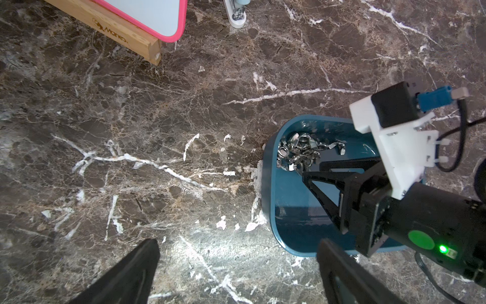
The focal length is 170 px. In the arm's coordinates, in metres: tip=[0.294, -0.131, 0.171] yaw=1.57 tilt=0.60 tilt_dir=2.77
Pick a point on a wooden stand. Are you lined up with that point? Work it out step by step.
Wooden stand: at (90, 13)
Where the gripper would land if it went straight down: (211, 198)
Error right in the image: about -0.129 m
Error up in the image: about 0.189 m
Image right, in the arm's axes = (cos(yaw), sin(yaw)) = (cos(1.57), sin(1.57)) = (0.001, 1.000)
Image up, in the arm's axes = (-sin(yaw), cos(yaw)) = (-1.000, 0.001)
Move = error right * image right + error up * image up = -0.129 * (0.001, 1.000) + 0.189 * (-1.000, 0.001) = (-0.189, -0.129) m
Target = tip + move = (0.294, -0.131) + (-0.189, -0.129) = (0.105, -0.260) m
Distance to move = sqrt((-0.189)^2 + (-0.129)^2) = 0.229 m
Lined up (within 0.02 m)? 0.229 >= 0.02, so no
